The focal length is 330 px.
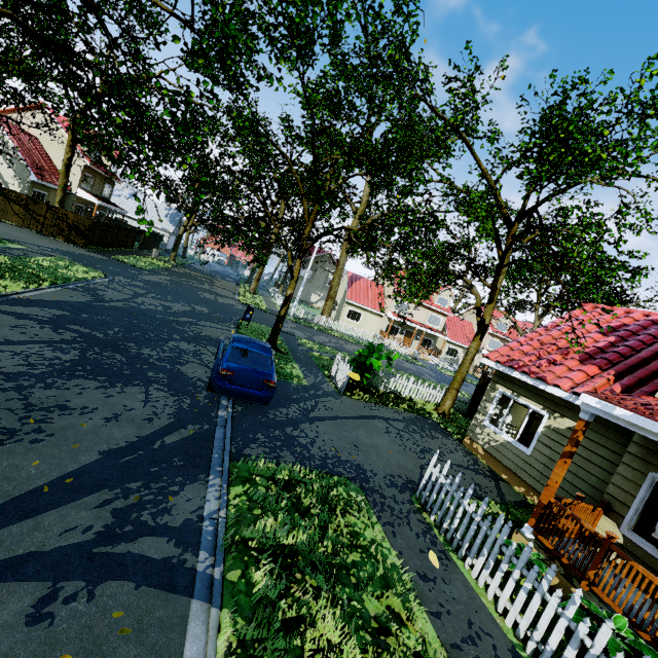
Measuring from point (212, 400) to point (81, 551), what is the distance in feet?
16.0

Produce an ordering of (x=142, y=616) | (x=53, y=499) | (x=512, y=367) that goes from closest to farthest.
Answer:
(x=142, y=616)
(x=53, y=499)
(x=512, y=367)

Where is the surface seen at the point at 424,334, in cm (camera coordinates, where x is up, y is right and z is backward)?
(-68, 1138, -3938)

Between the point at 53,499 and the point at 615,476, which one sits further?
the point at 615,476

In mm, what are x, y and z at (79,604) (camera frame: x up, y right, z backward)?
(-2691, -2439, -3219)

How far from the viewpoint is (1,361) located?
21.8 feet

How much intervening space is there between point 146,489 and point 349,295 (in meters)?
34.8

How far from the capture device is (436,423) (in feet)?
44.5

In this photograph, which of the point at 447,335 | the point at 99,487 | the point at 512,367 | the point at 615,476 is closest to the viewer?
the point at 99,487

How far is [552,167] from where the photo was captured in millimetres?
8242

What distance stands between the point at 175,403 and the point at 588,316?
45.1 feet

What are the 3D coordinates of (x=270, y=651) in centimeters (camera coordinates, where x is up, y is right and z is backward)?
(-325, -59, -332)

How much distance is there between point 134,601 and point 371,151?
1378cm

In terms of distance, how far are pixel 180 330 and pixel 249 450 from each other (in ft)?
27.2

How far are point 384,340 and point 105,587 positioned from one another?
35.8 meters

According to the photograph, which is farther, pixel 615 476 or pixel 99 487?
pixel 615 476

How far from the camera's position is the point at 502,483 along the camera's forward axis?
9805 millimetres

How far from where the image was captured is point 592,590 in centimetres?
562

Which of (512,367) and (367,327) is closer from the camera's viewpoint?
(512,367)

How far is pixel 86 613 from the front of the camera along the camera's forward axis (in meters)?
3.17

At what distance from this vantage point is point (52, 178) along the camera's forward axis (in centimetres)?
2800

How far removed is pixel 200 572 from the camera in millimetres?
4016

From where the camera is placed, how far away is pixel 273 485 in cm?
581
